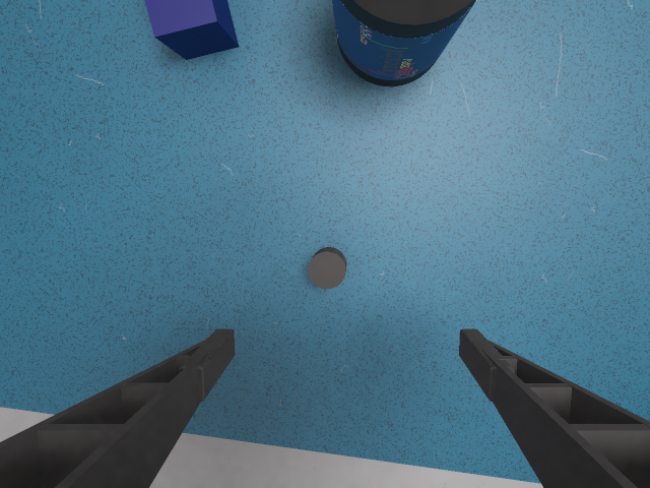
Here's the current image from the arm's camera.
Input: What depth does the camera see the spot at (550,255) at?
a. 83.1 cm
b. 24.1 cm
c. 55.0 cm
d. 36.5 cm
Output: b
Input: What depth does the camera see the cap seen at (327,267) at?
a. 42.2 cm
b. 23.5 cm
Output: b
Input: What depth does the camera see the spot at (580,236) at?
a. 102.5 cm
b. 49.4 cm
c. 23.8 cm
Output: c
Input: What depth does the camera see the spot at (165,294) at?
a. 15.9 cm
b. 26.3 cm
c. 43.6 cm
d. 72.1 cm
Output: b
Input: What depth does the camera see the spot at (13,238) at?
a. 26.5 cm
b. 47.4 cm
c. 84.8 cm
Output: a
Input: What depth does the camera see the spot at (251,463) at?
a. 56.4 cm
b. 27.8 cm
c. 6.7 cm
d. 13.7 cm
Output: b
